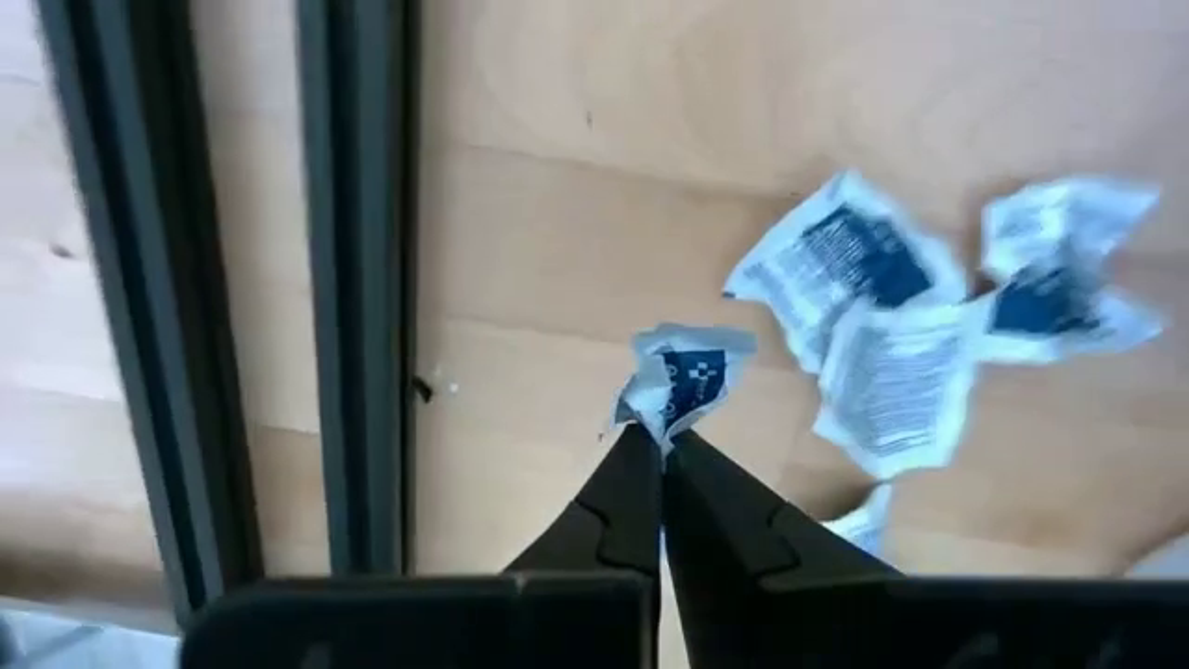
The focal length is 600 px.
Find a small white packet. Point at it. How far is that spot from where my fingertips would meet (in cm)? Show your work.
Where the fingertips would meet: pixel (655, 446), depth ~ 11.0 cm
Small white packet: pixel (844, 249), depth ~ 14.7 cm
Ahead = object depth - fingertip depth = 14.7 - 11.0 = 3.7 cm
Right of the fingertips ~ 5.0 cm
Down from the fingertips ~ -4.1 cm
Distance = sqrt(ahead**2 + right**2 + down**2) = sqrt(3.7**2 + 5.0**2 + (-4.1)**2) = 7.4 cm
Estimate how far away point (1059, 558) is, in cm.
18.6
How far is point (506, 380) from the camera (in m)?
0.174
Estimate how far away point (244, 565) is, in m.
0.199
